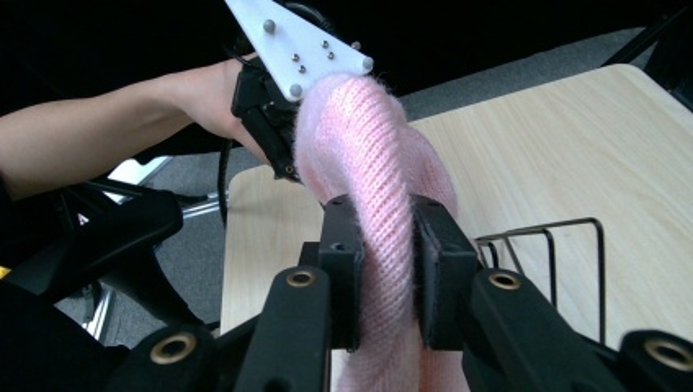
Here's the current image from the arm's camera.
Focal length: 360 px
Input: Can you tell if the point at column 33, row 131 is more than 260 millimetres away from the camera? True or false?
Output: true
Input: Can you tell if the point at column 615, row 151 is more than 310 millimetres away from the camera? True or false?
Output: true
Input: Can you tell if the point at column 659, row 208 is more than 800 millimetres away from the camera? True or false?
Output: false
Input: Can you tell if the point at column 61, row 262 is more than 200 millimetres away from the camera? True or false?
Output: true
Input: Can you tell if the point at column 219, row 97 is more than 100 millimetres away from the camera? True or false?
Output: true
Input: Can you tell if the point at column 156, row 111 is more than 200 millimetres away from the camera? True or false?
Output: true
